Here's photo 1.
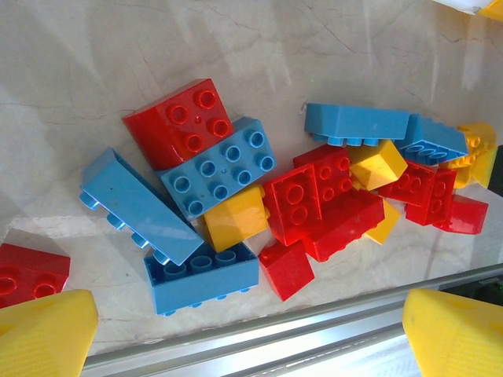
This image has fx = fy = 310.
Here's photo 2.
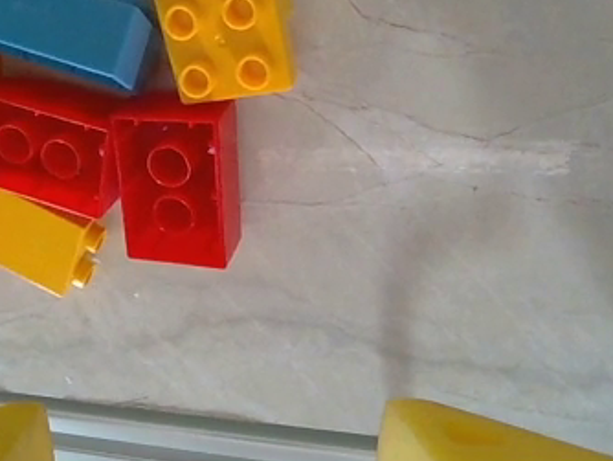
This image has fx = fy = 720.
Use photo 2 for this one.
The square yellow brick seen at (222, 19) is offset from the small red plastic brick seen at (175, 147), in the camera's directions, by 1 centimetre to the right, 3 centimetres up and 2 centimetres back.
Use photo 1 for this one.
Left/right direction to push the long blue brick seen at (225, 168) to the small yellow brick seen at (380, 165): right.
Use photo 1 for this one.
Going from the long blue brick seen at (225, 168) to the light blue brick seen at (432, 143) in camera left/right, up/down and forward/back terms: 15 centimetres to the right, 2 centimetres up and 5 centimetres forward.
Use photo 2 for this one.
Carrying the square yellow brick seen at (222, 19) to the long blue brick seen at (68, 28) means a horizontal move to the left in the frame.
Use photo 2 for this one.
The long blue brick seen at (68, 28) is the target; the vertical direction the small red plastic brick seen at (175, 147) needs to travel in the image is up.
